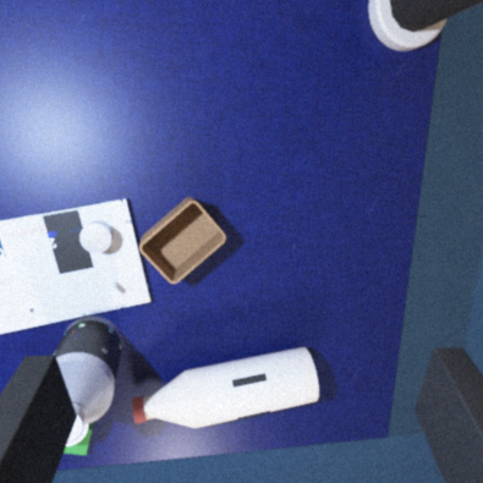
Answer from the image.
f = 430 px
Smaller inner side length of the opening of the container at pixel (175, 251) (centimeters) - 5cm
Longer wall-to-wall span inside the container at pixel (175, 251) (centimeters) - 7cm
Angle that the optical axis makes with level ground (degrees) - 75°
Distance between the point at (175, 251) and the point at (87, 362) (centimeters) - 17cm
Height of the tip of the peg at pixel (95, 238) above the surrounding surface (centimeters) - 3cm
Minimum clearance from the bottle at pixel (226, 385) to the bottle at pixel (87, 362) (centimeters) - 4cm
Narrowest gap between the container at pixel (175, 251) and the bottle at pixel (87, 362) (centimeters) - 9cm
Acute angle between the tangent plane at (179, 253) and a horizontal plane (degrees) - 1°
